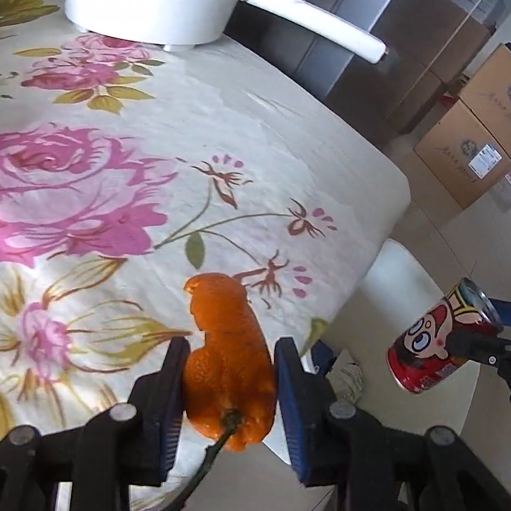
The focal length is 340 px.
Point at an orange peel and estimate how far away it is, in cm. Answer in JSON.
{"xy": [230, 380], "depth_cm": 9.8}
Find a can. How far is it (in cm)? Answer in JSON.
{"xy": [439, 352], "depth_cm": 19.2}
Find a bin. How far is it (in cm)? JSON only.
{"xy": [406, 275], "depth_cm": 37.7}
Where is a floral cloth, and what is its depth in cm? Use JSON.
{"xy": [81, 181], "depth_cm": 20.4}
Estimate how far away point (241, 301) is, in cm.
12.7
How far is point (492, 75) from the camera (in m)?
0.769
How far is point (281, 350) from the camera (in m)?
0.109
